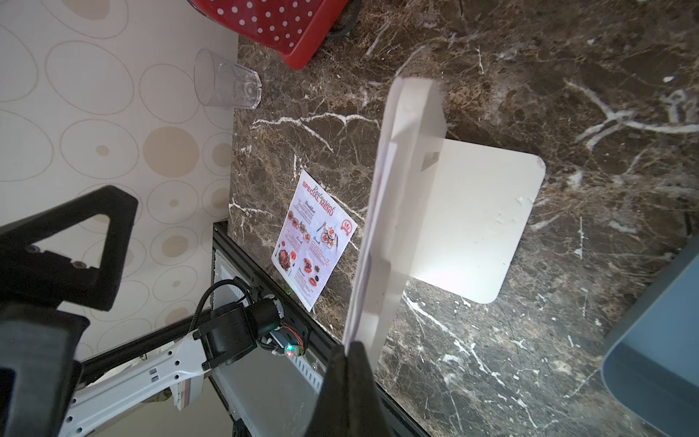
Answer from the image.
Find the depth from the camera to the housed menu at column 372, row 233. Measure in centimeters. 8.8 cm
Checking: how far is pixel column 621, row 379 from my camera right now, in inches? 7.4 in
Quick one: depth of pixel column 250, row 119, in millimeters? 499 mm
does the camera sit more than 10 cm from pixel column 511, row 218 yes
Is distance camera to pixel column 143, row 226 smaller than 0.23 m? no
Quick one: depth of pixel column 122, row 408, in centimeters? 34.0 cm
